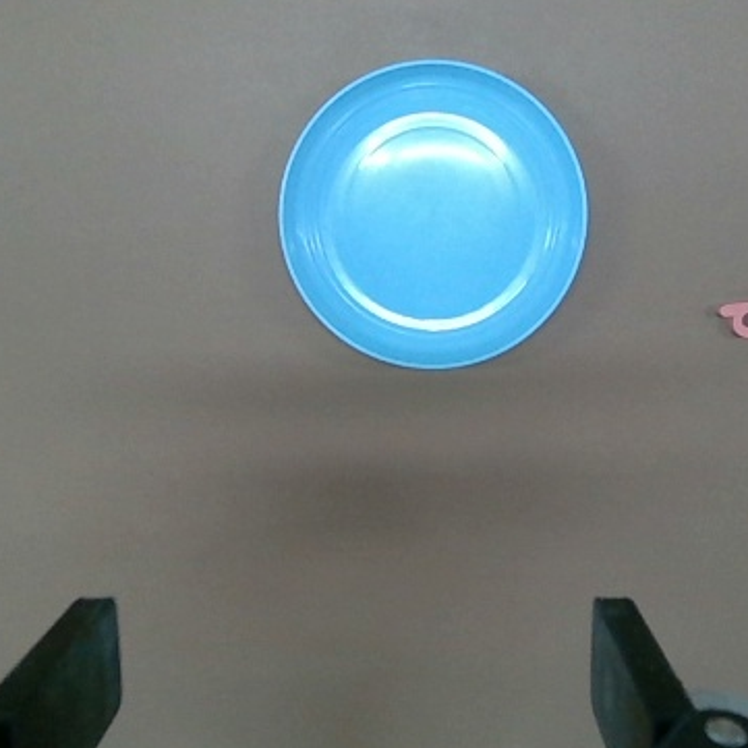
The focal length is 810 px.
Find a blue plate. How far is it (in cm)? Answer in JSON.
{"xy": [432, 218], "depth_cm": 53.4}
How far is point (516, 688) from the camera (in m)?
0.58
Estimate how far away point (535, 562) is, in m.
0.57
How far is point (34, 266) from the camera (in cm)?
54.5
